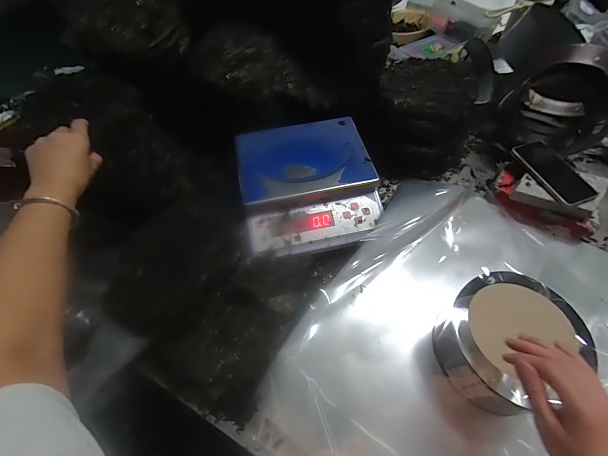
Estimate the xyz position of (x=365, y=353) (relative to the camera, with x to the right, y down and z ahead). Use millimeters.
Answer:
(106, 216, 525)

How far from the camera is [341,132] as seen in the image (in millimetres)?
687

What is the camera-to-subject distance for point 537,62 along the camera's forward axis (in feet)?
2.638

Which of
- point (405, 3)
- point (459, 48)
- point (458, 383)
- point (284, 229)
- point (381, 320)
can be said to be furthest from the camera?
point (405, 3)

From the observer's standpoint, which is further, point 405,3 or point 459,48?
point 405,3

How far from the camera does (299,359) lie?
1.714 feet

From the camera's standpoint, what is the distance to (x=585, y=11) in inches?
37.93

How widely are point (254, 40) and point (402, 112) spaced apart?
37.2 cm

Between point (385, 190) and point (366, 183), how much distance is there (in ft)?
0.453

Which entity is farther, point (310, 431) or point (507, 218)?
point (507, 218)

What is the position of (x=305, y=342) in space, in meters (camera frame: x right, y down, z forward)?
(0.002, 0.198, 0.531)

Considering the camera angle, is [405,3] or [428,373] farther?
[405,3]

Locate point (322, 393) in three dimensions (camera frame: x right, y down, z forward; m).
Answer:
(0.031, 0.274, 0.506)

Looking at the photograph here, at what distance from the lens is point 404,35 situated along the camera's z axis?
105.1 cm

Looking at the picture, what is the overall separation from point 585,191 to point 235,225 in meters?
0.685

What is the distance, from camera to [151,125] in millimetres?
572

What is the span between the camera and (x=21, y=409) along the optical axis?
0.682 ft

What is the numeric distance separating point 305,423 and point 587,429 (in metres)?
0.353

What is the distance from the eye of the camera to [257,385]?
503 millimetres

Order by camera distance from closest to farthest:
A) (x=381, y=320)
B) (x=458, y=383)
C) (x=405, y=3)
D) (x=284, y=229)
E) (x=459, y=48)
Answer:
(x=458, y=383) < (x=381, y=320) < (x=284, y=229) < (x=459, y=48) < (x=405, y=3)

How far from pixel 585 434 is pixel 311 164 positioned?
532mm

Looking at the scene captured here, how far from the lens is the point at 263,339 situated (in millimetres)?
523

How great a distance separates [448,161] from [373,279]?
0.390 metres
